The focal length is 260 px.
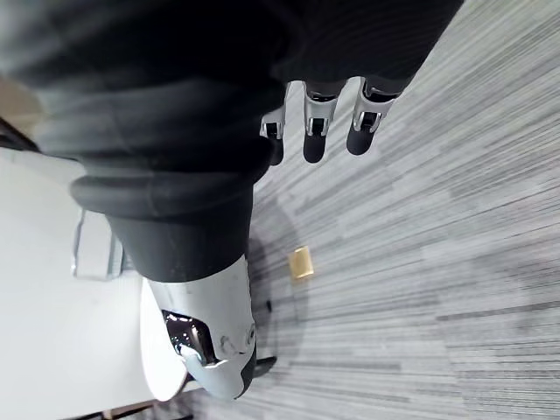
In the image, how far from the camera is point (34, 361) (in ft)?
3.653

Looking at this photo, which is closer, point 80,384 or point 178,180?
point 178,180

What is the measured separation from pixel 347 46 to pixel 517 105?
74.2 centimetres

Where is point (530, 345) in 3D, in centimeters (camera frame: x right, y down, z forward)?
(49.0, 24.0, 49.4)

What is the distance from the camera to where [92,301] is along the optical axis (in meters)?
1.316

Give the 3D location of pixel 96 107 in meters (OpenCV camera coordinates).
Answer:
(-0.031, -0.020, 0.046)

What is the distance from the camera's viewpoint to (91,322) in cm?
128.2

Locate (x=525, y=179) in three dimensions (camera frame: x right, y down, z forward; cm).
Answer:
(51.4, -8.0, 53.4)

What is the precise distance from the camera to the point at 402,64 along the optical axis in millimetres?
74

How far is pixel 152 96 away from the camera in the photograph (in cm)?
4.6

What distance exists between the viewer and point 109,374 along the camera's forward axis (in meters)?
1.248

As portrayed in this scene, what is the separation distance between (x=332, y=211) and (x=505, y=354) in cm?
56.3

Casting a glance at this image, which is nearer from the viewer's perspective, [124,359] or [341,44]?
[341,44]

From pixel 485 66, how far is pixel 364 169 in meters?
0.368

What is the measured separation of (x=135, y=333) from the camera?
1.366 meters

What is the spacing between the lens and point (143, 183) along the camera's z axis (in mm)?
60

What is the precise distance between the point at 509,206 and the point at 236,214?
2.263 ft

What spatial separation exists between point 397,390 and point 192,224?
0.819 meters

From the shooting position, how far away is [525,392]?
1.600ft

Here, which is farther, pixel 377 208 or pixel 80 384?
pixel 80 384

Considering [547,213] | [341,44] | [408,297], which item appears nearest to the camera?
[341,44]

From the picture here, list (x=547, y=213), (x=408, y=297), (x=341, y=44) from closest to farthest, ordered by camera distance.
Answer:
(x=341, y=44)
(x=547, y=213)
(x=408, y=297)

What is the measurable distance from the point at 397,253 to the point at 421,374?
29.4cm
